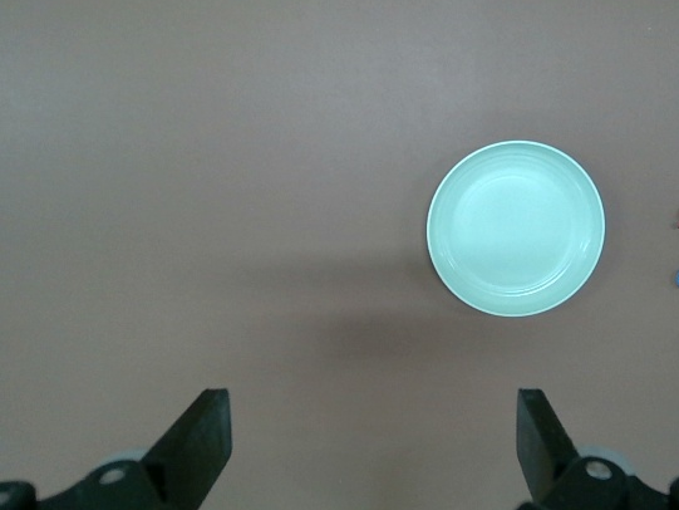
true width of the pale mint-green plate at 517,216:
19.6 cm
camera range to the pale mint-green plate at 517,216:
55.7 cm
